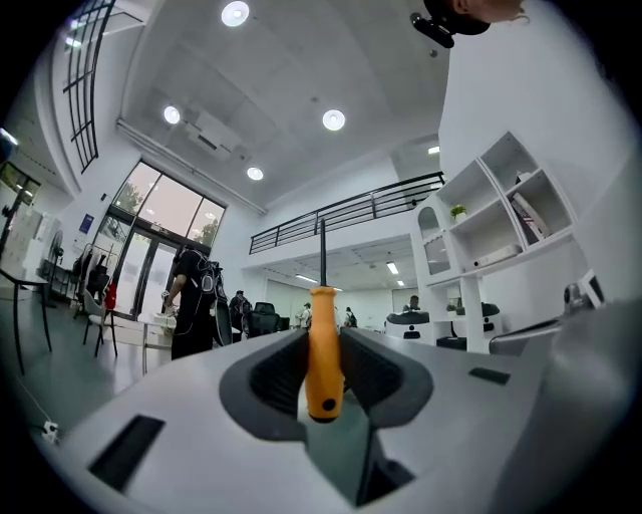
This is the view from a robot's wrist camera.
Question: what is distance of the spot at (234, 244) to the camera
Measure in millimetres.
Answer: 4695 millimetres

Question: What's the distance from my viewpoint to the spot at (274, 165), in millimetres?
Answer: 4330 millimetres

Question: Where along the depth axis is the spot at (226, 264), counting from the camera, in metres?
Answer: 4.370 metres

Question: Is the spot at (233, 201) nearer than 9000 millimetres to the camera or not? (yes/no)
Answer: yes

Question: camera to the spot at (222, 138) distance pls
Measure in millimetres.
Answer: 3152 millimetres

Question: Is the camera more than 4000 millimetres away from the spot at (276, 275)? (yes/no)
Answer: yes

